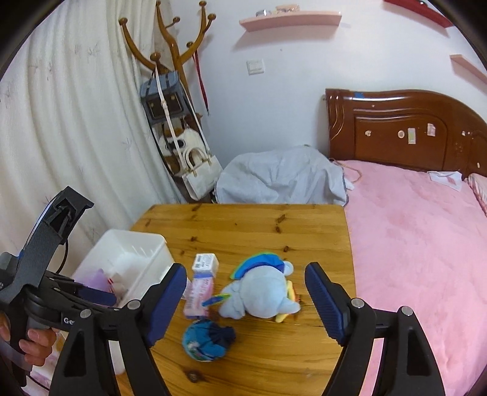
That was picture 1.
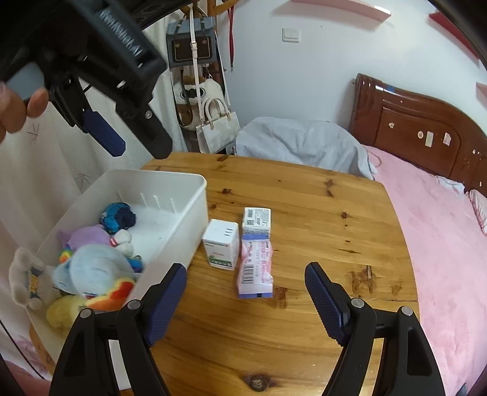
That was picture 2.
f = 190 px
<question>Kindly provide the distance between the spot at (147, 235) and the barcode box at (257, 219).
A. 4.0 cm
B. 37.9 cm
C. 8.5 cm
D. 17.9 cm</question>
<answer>D</answer>
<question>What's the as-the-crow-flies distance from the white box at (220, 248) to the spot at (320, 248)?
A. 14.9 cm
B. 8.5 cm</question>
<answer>A</answer>
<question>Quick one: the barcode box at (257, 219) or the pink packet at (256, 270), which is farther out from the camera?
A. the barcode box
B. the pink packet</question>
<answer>A</answer>
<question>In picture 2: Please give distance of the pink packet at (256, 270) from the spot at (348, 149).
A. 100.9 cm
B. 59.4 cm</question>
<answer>B</answer>
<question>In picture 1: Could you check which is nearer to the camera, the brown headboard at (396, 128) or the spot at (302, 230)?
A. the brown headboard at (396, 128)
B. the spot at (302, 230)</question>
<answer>B</answer>
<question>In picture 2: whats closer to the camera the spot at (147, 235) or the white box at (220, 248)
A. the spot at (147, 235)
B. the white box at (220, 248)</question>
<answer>B</answer>
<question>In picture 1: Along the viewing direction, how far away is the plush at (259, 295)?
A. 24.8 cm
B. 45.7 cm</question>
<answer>A</answer>
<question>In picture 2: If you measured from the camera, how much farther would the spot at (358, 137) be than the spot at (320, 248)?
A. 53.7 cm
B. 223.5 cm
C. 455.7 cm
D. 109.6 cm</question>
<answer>A</answer>
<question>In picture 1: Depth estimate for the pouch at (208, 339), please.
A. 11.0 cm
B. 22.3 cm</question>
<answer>B</answer>
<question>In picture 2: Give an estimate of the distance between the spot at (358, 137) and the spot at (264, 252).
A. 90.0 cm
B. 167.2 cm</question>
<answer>A</answer>
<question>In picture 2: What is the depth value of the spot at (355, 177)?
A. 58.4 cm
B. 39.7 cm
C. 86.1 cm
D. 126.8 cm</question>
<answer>B</answer>
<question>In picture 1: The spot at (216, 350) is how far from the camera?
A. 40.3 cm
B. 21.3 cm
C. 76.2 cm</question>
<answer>B</answer>
